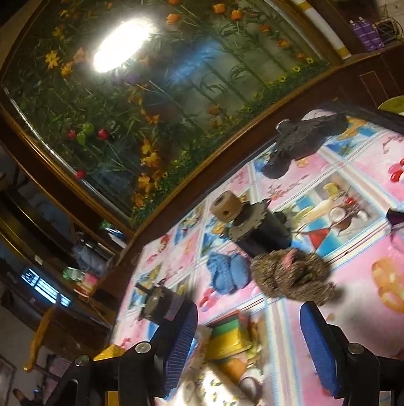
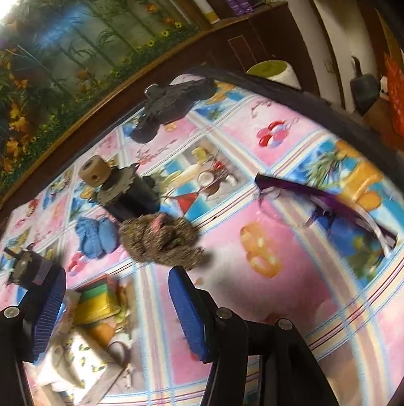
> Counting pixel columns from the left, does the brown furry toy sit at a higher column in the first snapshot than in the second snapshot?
yes
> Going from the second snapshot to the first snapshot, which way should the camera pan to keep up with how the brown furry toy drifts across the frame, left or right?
right
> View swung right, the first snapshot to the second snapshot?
yes
